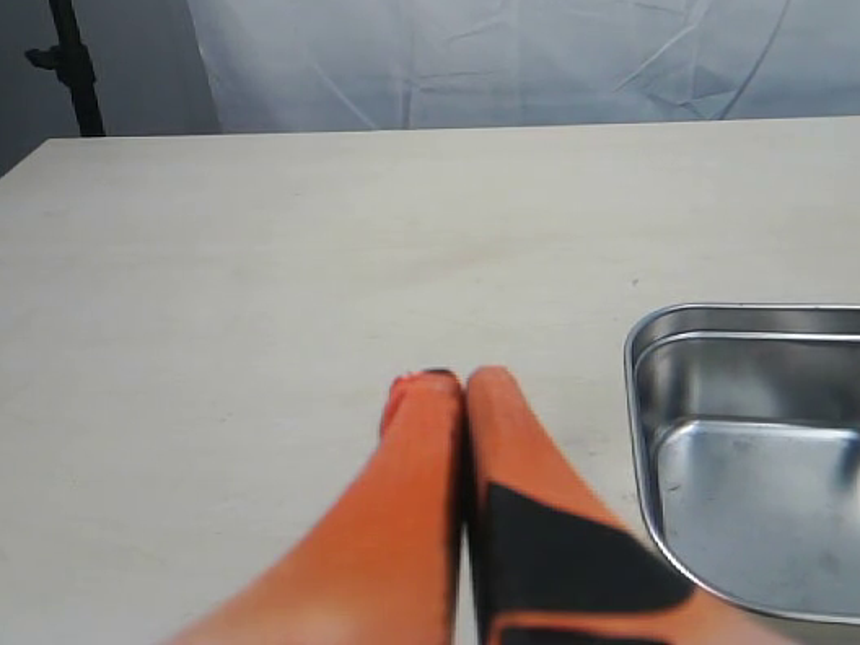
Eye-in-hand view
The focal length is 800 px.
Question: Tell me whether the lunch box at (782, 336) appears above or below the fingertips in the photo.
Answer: above

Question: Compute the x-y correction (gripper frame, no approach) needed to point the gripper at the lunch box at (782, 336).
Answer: 145 mm to the right; 104 mm down

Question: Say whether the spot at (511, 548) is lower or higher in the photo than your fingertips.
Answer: lower

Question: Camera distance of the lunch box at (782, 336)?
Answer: 360 mm

